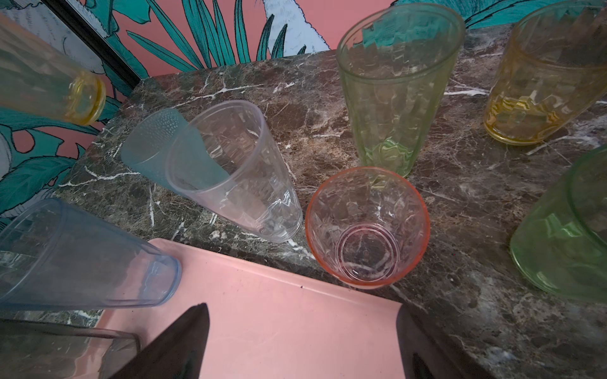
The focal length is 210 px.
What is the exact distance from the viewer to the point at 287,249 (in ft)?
0.834

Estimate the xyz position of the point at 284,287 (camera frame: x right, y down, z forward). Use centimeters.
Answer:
(-1.8, 9.3, 23.2)

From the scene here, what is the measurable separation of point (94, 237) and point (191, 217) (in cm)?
13.9

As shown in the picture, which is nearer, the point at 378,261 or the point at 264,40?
the point at 378,261

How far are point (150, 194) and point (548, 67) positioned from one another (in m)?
0.511

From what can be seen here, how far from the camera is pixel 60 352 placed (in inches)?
7.26

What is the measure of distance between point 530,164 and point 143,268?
1.369 feet

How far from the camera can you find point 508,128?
22.0cm

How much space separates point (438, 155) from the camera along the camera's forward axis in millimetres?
251

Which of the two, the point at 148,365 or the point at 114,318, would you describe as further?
the point at 114,318

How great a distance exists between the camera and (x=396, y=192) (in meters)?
0.165

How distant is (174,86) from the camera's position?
0.543 meters

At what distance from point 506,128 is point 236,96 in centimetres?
43.0

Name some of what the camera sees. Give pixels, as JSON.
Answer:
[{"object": "clear glass", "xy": [236, 171]}, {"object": "pink glass", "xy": [367, 226]}]

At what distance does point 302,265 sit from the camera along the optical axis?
9.46 inches

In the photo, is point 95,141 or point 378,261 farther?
point 95,141

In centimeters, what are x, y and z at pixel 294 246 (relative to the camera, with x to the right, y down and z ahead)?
(-0.8, 5.6, 25.4)

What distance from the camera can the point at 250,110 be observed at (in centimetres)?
17.1
